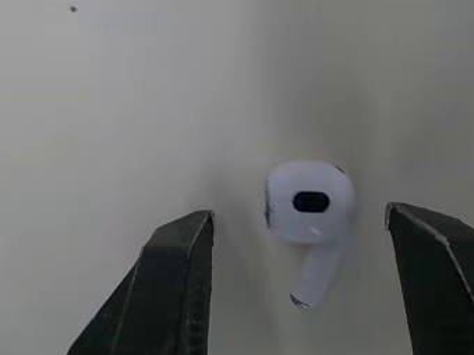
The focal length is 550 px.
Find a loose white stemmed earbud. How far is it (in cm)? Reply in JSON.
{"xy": [308, 209], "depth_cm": 10.3}
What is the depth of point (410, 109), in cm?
9.9
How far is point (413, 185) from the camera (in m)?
0.103
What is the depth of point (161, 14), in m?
0.094
